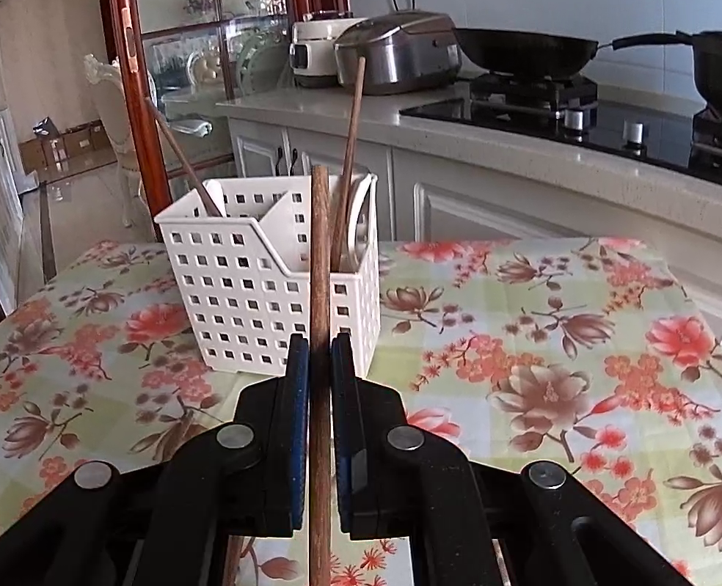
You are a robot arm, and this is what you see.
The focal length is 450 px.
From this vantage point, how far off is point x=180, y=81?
About 1.35 metres

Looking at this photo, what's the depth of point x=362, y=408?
About 0.09 metres

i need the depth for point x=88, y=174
About 4.02 metres

